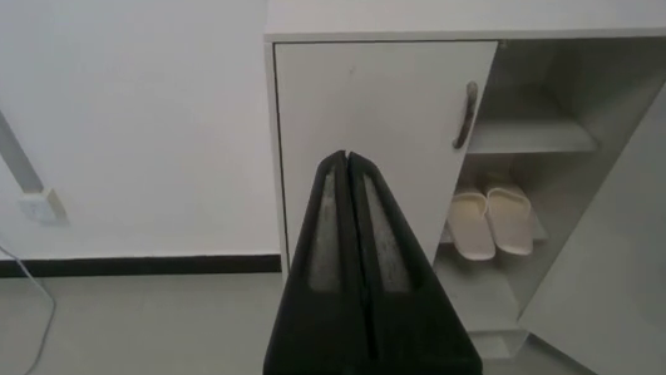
The range from the camera to the open door seen at (616, 279) is 0.66 m.
Between the beige slippers seen at (491, 218) and pixel (284, 126), the nearer to the camera turns out to be pixel (284, 126).
Relative to the camera, pixel (129, 176) sits at a depth of 0.84 m.
The distance between the lens and pixel (386, 77) is 0.44 m.
In terms of distance to the camera, between pixel (29, 299) and pixel (557, 57) the larger belongs to pixel (29, 299).
